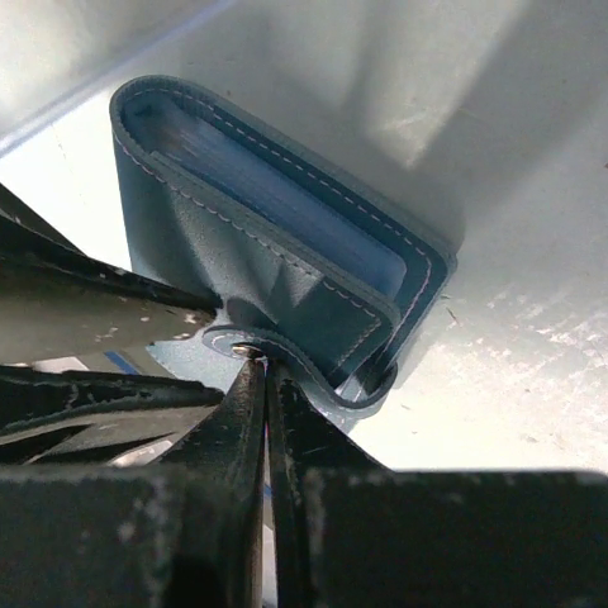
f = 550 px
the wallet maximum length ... 7.2 centimeters
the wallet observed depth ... 10.8 centimeters
